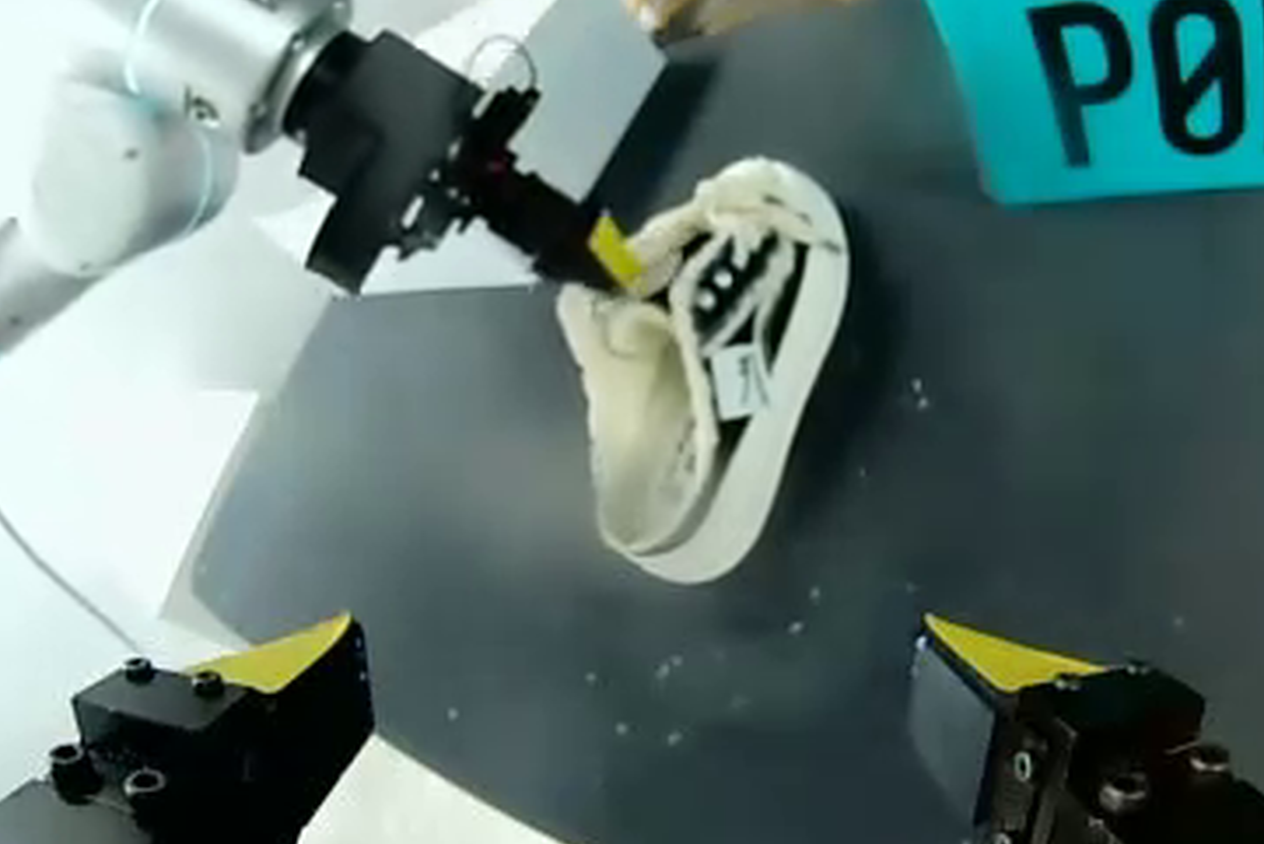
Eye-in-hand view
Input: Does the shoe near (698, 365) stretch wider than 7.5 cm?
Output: Yep.
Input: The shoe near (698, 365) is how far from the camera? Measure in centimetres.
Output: 34.3 cm.
